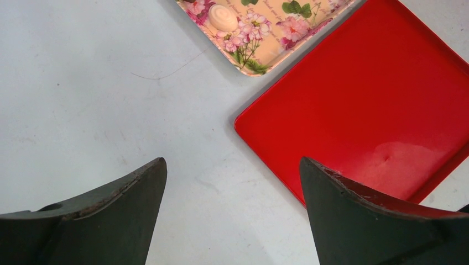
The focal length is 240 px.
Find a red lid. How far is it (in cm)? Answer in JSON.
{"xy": [364, 110], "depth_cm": 27.3}
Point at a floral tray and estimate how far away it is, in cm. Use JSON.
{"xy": [279, 23], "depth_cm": 28.9}
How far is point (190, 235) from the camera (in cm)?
26.5
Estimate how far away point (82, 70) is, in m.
0.293
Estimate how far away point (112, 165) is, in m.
0.278
